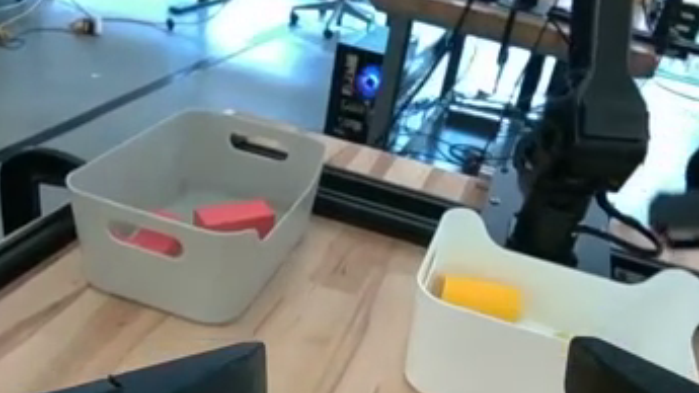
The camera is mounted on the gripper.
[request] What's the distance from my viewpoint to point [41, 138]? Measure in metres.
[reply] about 2.617 m
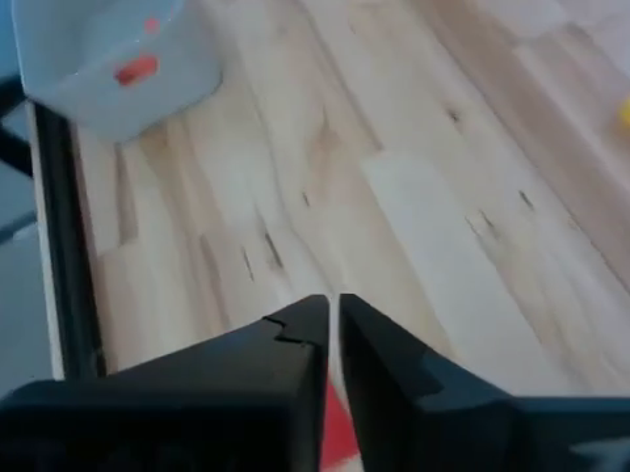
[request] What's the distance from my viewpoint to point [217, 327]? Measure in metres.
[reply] about 0.298 m
